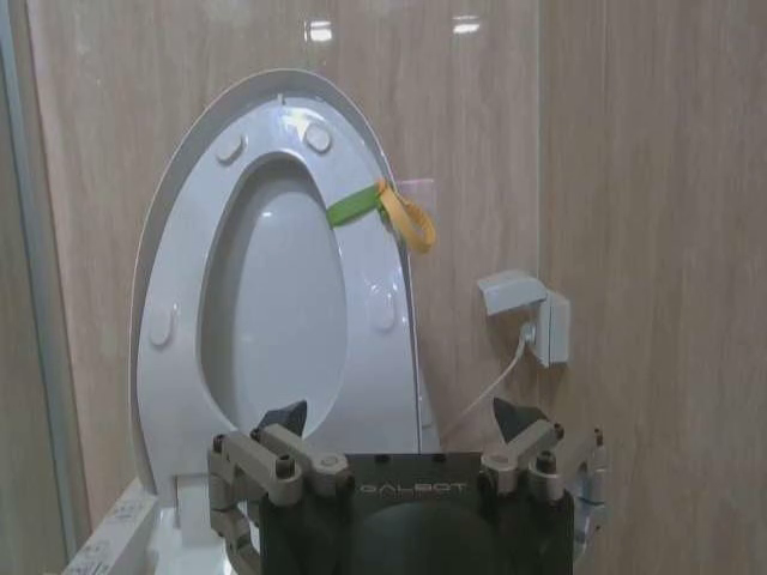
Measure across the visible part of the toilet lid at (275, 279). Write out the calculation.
Physical size ≈ 38.4 cm
Endpoints: (133, 289), (406, 270)
Size in the image = sqrt((406 - 133)^2 + (289 - 270)^2) = 274 px
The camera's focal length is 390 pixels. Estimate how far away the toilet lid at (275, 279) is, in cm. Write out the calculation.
Depth = focal length * physical size / size in the image = 390 * 38.4 / 274 = 54.7 cm
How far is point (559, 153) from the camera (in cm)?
74.3
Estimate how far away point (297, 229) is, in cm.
59.3
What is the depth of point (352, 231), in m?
0.531
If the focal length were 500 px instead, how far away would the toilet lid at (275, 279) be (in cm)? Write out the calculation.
Depth = focal length * physical size / size in the image = 500 * 38.4 / 274 = 70.1 cm
